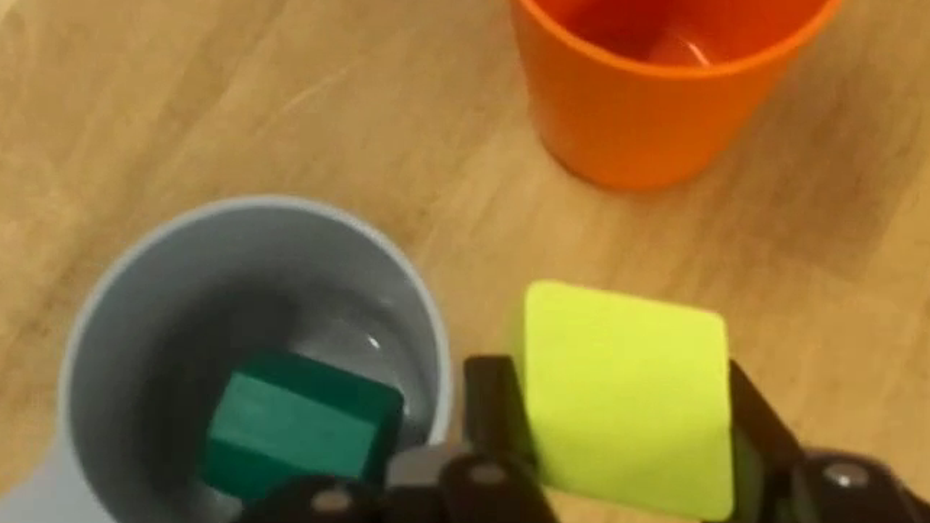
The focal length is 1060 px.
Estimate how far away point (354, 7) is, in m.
0.32
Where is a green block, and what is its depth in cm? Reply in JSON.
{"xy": [304, 425], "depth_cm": 24.4}
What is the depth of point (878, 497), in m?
0.12
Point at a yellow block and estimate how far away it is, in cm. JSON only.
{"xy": [629, 402], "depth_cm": 15.5}
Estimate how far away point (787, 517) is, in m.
0.13
